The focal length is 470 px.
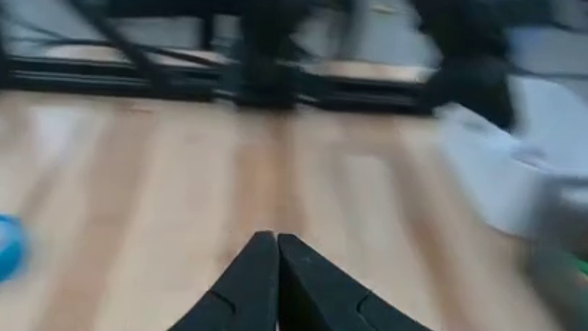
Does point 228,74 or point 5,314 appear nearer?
point 5,314

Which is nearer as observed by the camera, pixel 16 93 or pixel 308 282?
pixel 308 282

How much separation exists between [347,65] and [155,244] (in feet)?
1.543

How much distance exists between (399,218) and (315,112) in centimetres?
22.0

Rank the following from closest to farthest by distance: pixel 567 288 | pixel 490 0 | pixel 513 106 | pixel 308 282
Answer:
pixel 308 282 → pixel 567 288 → pixel 490 0 → pixel 513 106

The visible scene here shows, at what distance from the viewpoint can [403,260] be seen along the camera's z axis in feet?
1.424

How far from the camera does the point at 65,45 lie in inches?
27.64

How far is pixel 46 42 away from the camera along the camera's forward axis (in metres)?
0.702

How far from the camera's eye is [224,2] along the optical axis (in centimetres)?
86.5

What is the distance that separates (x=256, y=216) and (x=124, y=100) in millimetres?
281

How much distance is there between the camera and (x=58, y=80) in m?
0.603

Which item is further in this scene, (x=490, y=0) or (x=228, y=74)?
(x=228, y=74)

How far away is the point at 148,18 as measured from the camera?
832mm

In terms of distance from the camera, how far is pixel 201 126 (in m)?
0.578

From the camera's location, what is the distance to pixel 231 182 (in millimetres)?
494

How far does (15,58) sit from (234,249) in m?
0.426

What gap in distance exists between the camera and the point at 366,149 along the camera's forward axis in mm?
584

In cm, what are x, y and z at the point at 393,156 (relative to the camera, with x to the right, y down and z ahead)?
(11.5, -1.0, 57.6)

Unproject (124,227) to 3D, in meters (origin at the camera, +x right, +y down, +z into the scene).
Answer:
(-0.156, 0.057, 0.416)

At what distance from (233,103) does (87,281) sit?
13.08 inches

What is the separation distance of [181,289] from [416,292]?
0.638ft

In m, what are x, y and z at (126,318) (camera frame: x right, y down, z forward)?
(-0.126, 0.115, 0.339)

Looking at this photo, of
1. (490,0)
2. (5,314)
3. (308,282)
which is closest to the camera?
(308,282)
